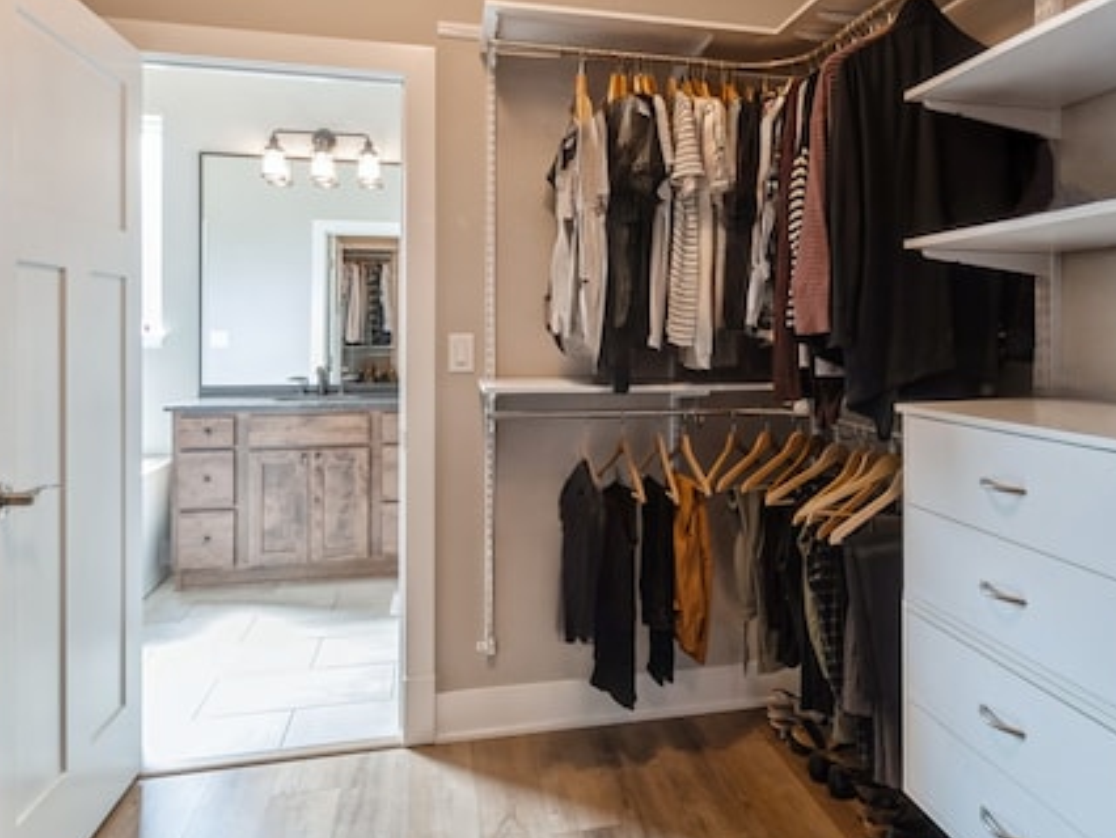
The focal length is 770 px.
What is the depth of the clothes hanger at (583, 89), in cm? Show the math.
Edge pixels: (583, 59), (583, 123)
Real span: about 18.1 cm
Span in pixels = 123 - 59 = 64 px
Distance = focal length * real span / span in pixels = 770 * 18.1 / 64 = 217.8 cm
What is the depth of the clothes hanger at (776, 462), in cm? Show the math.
Edge pixels: (805, 430), (745, 492)
Real span: about 25.5 cm
Span in pixels = sqrt((805 - 745)^2 + (492 - 430)^2) = 86 px
Distance = focal length * real span / span in pixels = 770 * 25.5 / 86 = 228.3 cm
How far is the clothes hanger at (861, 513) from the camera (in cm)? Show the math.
Edge pixels: (827, 543), (901, 479)
Real span: about 22.9 cm
Span in pixels = sqrt((901 - 827)^2 + (543 - 479)^2) = 98 px
Distance = focal length * real span / span in pixels = 770 * 22.9 / 98 = 179.9 cm
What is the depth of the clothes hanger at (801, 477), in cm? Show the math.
Edge pixels: (767, 505), (842, 446)
Real span: about 26.5 cm
Span in pixels = sqrt((842 - 767)^2 + (505 - 446)^2) = 95 px
Distance = focal length * real span / span in pixels = 770 * 26.5 / 95 = 214.8 cm
